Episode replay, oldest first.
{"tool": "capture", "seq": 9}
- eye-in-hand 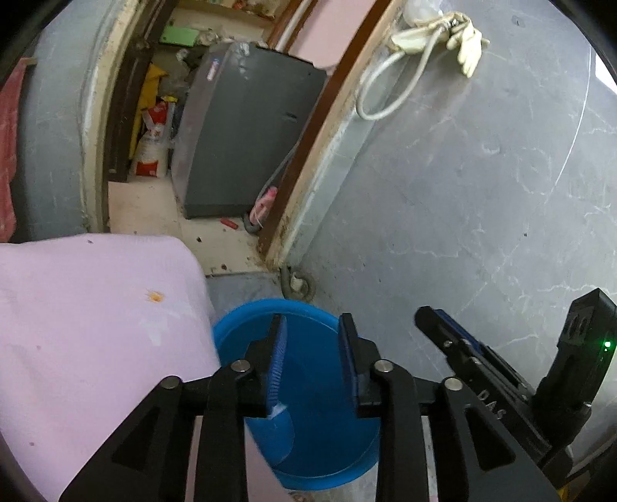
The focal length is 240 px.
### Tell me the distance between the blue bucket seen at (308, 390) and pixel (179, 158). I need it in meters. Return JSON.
{"value_m": 1.179}

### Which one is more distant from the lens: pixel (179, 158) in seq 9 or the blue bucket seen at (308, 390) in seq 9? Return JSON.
{"value": "pixel (179, 158) in seq 9"}

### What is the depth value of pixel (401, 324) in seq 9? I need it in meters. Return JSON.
{"value_m": 0.679}

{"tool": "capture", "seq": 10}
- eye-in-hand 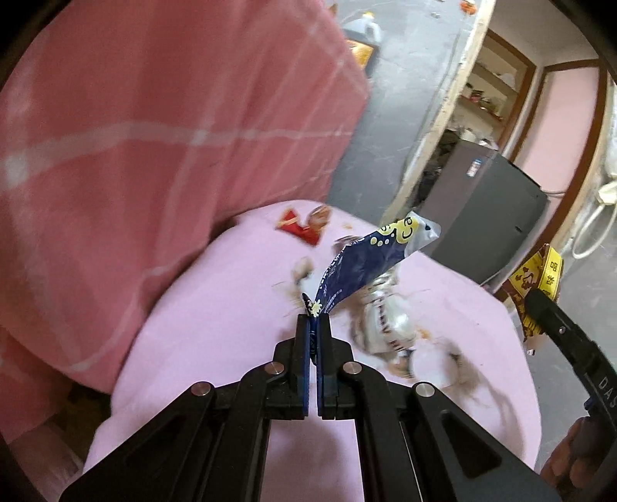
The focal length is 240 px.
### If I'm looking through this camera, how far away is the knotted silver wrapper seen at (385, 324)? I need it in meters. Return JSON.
{"value_m": 0.153}

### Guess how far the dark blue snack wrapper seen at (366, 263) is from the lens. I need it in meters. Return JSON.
{"value_m": 0.152}

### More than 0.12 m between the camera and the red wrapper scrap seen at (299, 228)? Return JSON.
{"value": true}

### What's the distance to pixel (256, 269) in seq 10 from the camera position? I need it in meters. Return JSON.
{"value_m": 0.201}

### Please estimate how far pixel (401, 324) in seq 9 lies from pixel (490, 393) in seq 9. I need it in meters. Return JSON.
{"value_m": 0.649}

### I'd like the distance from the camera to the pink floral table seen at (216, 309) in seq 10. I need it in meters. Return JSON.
{"value_m": 0.160}

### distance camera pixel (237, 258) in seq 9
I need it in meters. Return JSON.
{"value_m": 0.996}

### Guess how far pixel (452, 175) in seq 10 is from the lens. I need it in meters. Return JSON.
{"value_m": 1.136}

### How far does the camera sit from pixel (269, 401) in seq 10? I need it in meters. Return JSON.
{"value_m": 0.064}

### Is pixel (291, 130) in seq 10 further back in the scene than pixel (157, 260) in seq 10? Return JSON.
{"value": true}

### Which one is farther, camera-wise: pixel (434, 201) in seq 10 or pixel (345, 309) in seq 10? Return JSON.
{"value": "pixel (434, 201) in seq 10"}

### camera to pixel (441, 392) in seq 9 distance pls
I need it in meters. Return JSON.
{"value_m": 0.066}

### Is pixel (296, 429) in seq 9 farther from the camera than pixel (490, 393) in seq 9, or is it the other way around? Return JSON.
{"value": "pixel (296, 429) in seq 9"}

